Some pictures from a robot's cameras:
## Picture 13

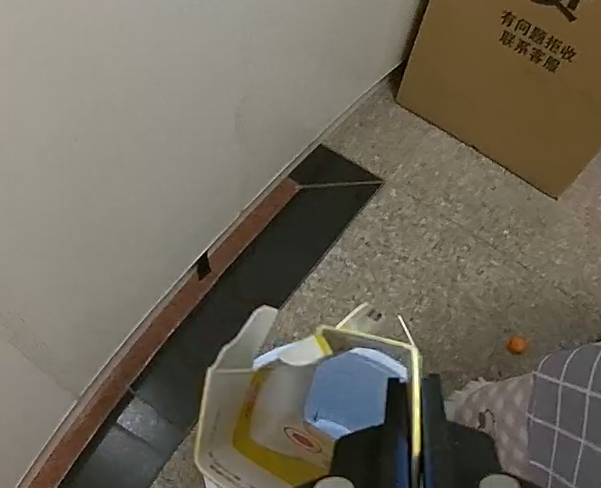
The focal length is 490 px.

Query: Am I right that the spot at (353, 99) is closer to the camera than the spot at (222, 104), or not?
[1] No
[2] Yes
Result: 1
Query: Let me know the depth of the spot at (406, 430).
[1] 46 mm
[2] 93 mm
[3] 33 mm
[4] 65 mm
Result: 2
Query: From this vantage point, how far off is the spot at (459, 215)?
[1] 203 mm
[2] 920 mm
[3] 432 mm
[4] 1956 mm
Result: 2
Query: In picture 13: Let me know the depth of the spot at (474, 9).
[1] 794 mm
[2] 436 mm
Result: 1
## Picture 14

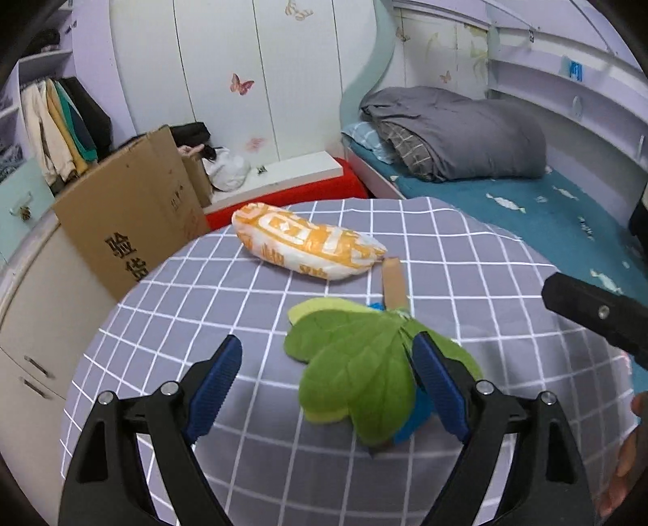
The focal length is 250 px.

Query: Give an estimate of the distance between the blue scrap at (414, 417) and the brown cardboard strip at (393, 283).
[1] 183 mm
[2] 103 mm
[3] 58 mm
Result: 2
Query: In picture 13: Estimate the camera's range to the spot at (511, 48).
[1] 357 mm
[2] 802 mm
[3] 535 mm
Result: 2
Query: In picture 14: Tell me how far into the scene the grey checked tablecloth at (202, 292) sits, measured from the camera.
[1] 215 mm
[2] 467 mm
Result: 1
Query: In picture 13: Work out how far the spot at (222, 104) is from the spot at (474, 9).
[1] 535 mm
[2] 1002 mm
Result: 1
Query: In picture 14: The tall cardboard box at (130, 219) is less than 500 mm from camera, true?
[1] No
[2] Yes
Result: 1
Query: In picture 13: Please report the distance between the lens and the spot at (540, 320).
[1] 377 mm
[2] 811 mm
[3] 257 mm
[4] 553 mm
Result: 2
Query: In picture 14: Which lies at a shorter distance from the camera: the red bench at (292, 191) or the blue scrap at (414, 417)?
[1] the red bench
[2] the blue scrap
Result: 2
